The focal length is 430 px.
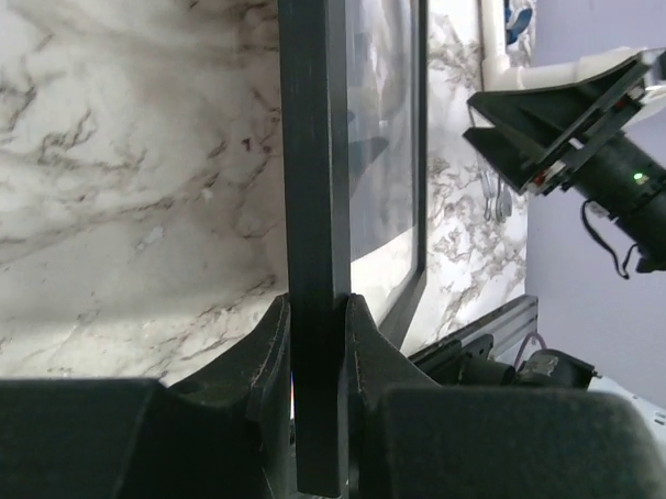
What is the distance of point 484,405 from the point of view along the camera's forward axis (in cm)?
3.2

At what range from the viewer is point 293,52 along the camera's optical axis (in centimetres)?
11.6

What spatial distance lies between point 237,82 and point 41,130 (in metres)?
0.119

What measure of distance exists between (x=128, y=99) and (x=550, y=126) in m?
0.299

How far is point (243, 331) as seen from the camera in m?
0.296

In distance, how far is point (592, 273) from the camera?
2.319 ft

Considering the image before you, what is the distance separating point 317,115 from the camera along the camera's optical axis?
12.0 cm

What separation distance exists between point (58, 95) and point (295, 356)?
0.593 feet

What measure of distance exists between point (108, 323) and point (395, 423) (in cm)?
23.4

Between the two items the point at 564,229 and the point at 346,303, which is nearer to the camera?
the point at 346,303

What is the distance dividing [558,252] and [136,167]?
2.323ft

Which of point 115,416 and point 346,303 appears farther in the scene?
point 346,303

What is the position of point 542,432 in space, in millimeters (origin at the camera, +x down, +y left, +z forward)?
(13, -15, 30)

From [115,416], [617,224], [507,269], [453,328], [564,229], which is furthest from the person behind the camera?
[564,229]

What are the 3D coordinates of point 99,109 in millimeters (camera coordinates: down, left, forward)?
(-70, 117, 217)

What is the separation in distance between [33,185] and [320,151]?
0.155 m

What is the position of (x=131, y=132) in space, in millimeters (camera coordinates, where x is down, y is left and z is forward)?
(-62, 107, 230)

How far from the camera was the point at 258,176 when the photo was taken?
0.295 m

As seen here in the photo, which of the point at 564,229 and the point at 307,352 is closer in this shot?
the point at 307,352

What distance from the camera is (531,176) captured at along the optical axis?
0.394 metres

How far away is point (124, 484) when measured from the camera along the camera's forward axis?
0.033 meters

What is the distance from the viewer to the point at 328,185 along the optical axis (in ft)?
0.402

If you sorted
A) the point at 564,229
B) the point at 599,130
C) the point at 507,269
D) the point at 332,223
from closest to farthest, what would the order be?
the point at 332,223, the point at 599,130, the point at 507,269, the point at 564,229
